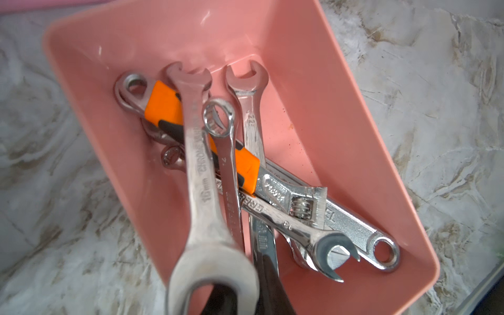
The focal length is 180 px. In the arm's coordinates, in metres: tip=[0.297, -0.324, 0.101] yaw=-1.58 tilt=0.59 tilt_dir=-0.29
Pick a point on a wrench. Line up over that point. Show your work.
Wrench: pixel (224, 263)
Going straight down, the gripper lands at: (234, 224)
Offset right in the image ≈ -0.014 m
Offset up in the image ≈ 0.014 m, ignoring height (the point only appears below the landing spot because of the viewpoint)
Image right, in the arm's axes = (cos(yaw), sin(yaw)) = (cos(-1.58), sin(-1.58)) = (-0.009, -1.000)
Image up, in the arm's axes = (-sin(yaw), cos(yaw)) = (1.000, -0.009)
Move = offset right × image right + offset up × image up = -0.014 × (-0.009, -1.000) + 0.014 × (1.000, -0.009) = (0.014, 0.014) m
Goal = tip + move = (0.297, -0.324) + (0.014, 0.014) = (0.311, -0.310) m
Distance to move = √(0.014² + 0.014²) = 0.01980 m
Lined up already (within 0.02 m)? 0.01980 < 0.02, so yes
